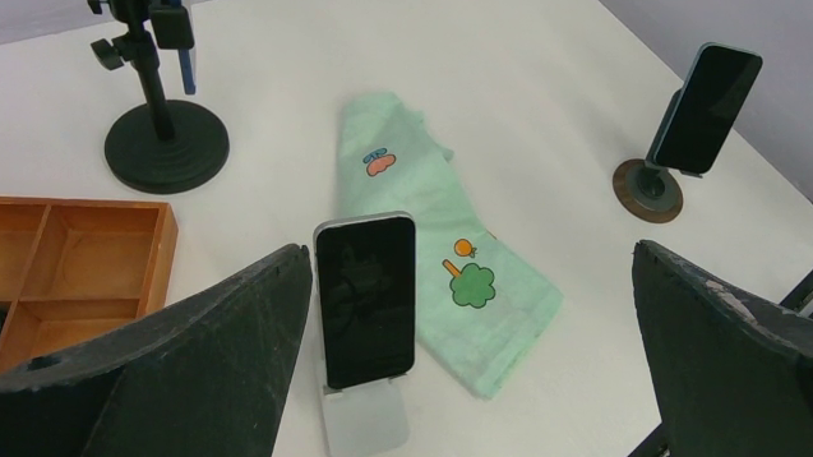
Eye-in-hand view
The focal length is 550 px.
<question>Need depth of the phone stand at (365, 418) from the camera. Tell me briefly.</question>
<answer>46.4 centimeters, roughly.</answer>
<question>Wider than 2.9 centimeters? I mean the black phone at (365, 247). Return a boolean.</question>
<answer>True</answer>
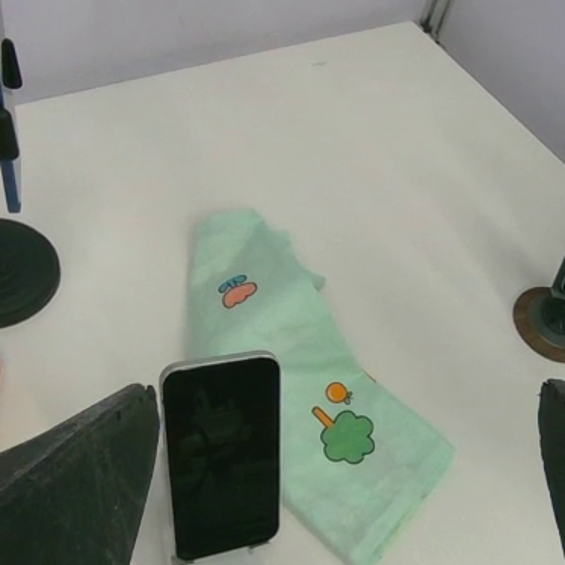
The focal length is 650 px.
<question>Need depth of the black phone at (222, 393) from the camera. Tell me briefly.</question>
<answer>38.0 centimeters, roughly.</answer>
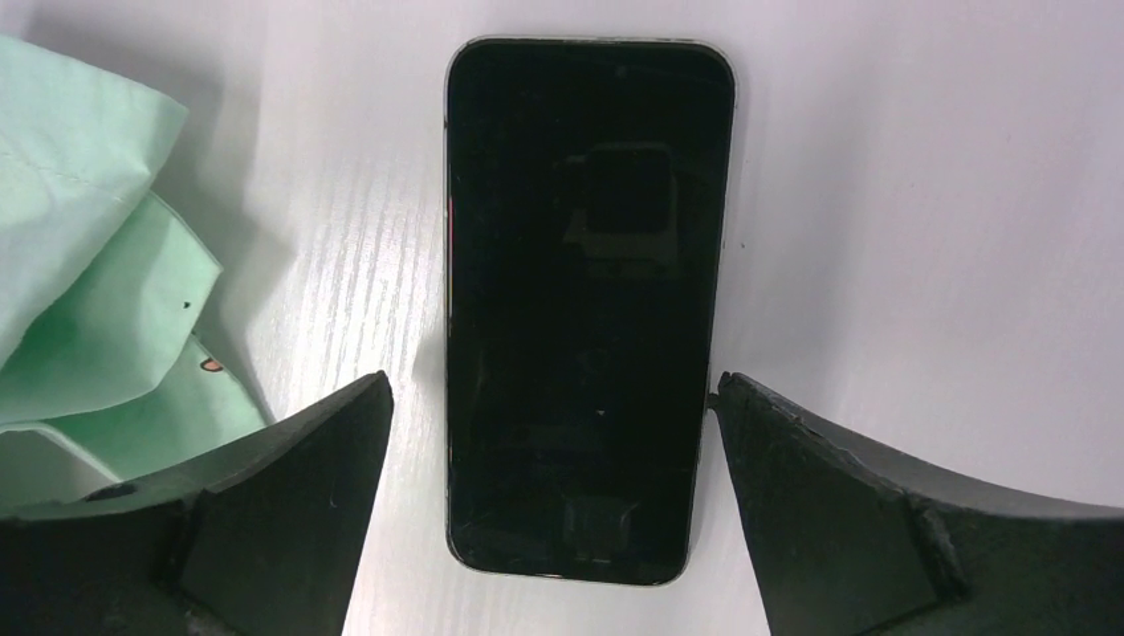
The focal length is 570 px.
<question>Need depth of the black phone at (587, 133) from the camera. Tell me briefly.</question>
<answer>14.2 centimeters, roughly.</answer>
